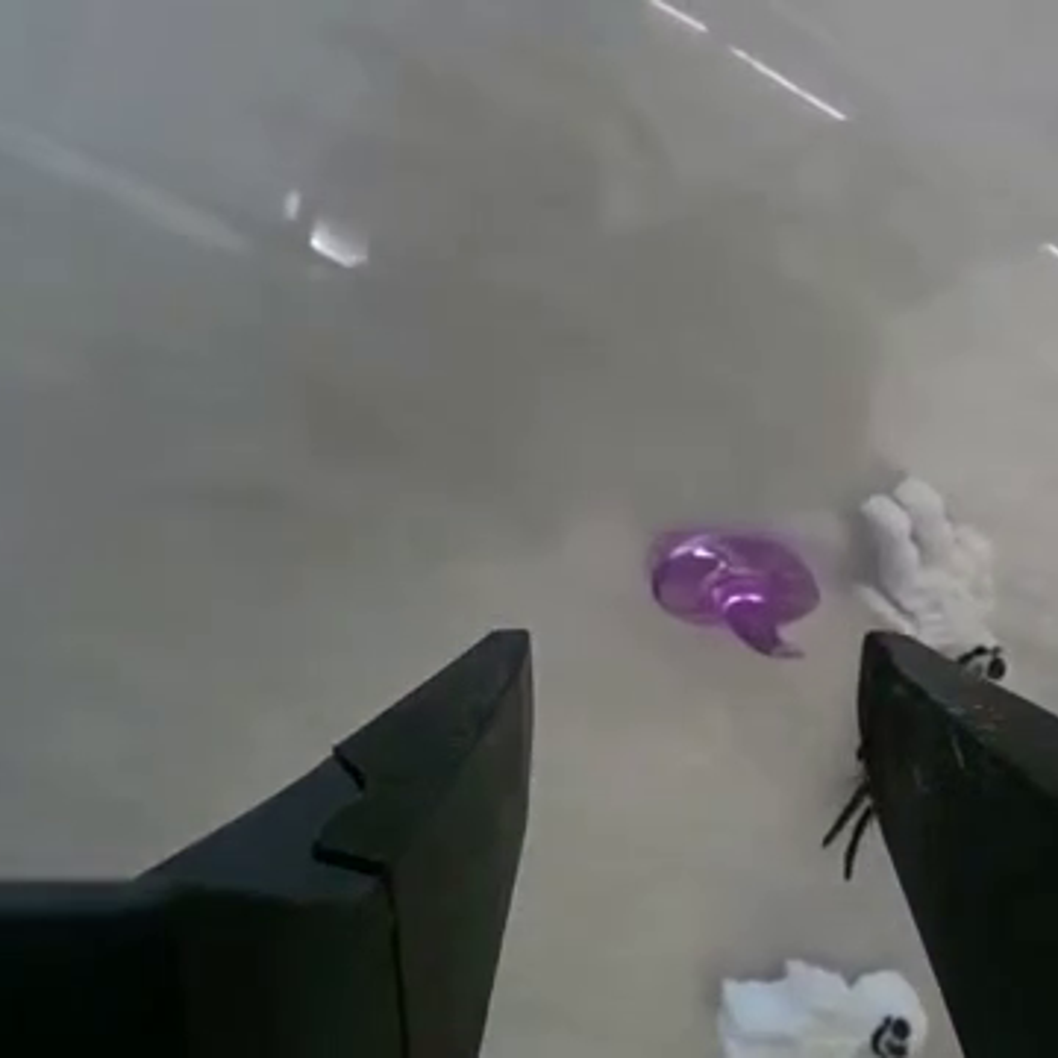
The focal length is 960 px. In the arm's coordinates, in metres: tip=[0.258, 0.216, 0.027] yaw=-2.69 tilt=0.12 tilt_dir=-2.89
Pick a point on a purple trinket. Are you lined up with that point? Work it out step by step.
Purple trinket: pixel (730, 583)
Spot straight below the gripper: (680, 577)
Offset right in the image: about 0.006 m
Offset up in the image: about -0.001 m
Image right, in the arm's axes = (cos(yaw), sin(yaw)) = (cos(-2.69), sin(-2.69)) = (-0.900, -0.436)
Image up, in the arm's axes = (-sin(yaw), cos(yaw)) = (0.436, -0.900)
Move = offset right * image right + offset up * image up = 0.006 * (-0.900, -0.436) + (-0.001) * (0.436, -0.900) = (-0.006, -0.002) m
New position = tip + move = (0.258, 0.216) + (-0.006, -0.002) = (0.252, 0.214) m
Distance to move = sqrt((-0.006)^2 + (-0.002)^2) = 0.006 m
Lined up (within 0.02 m)? 0.006 < 0.02, so yes
